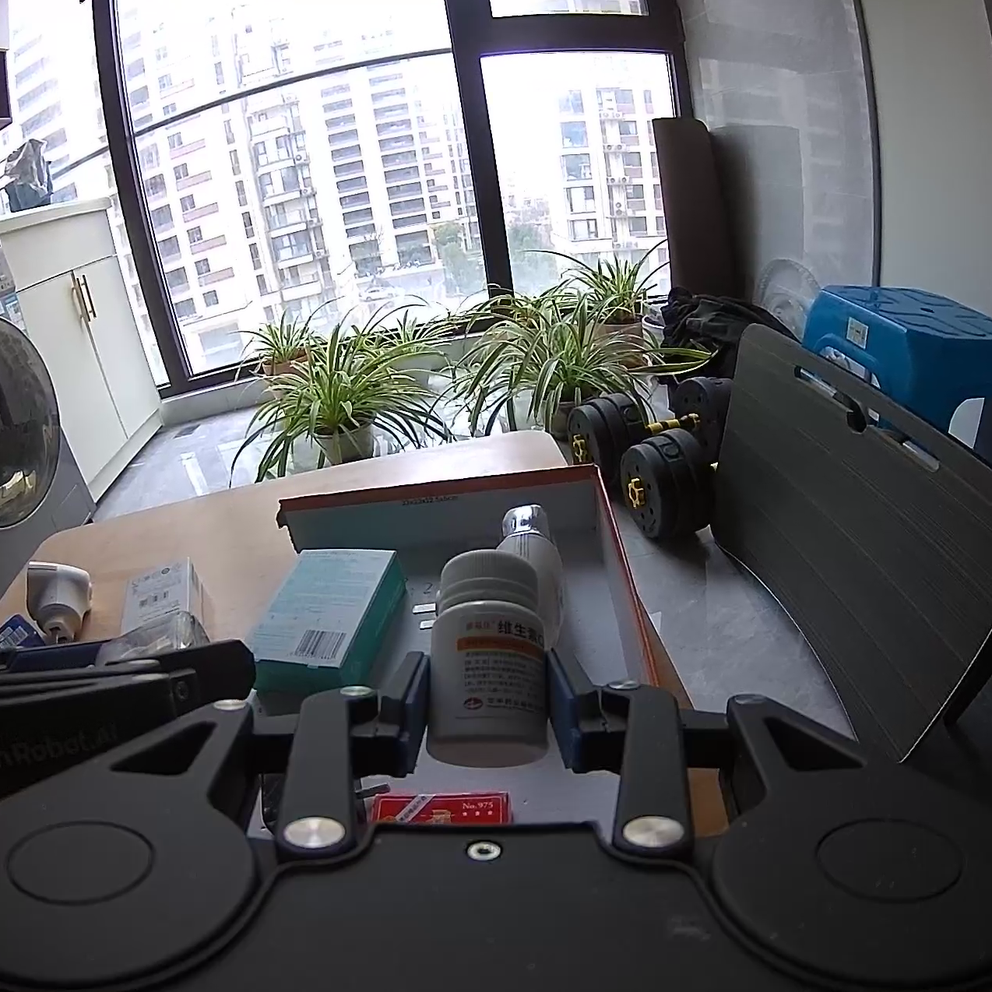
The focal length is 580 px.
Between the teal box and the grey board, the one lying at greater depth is the grey board.
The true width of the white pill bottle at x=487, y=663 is 2.6 centimetres.
